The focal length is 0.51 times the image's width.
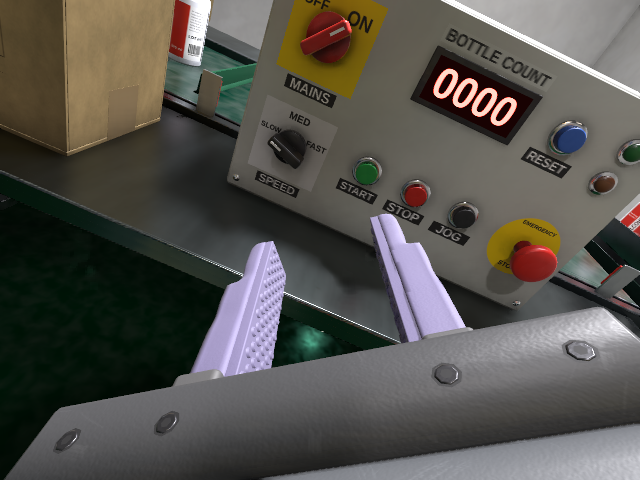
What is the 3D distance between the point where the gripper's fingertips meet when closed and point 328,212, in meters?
0.229

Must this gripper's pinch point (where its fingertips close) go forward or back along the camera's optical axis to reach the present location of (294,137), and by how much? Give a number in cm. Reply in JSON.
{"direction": "forward", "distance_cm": 18.0}

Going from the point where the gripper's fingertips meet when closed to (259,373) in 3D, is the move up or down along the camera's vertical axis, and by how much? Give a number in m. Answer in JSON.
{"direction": "down", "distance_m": 0.023}

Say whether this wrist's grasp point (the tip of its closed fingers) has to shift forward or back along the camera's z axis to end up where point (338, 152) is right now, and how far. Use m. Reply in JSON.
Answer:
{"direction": "forward", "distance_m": 0.190}

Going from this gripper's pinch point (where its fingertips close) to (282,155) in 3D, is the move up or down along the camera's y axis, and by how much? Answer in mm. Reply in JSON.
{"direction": "up", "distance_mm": 85}

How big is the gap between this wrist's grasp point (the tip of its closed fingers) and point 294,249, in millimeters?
190

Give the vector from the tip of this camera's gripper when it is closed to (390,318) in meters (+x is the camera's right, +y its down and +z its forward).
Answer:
(0.062, 0.069, 0.160)

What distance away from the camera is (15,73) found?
0.930 feet

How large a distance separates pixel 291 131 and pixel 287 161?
0.102ft

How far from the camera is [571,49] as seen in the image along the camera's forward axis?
145.76 inches

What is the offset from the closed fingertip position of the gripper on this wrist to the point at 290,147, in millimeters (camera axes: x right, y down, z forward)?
(-32, -94, 178)

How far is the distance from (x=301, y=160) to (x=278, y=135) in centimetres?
3.3

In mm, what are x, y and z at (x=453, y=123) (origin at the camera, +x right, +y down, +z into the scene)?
(123, -107, 311)

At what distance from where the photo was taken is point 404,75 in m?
0.298

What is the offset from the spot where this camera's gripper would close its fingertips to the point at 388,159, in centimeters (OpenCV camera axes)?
(6.6, -8.4, 18.5)

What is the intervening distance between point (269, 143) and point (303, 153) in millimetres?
37

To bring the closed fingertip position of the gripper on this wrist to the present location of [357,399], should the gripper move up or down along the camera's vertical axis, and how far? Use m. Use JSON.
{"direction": "down", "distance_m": 0.023}

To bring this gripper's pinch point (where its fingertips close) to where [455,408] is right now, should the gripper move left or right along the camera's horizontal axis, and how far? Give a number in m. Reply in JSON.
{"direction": "right", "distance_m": 0.017}

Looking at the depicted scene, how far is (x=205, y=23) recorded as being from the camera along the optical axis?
2.292ft

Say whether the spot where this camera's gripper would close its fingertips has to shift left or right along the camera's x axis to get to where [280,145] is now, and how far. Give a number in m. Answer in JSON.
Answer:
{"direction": "left", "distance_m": 0.040}
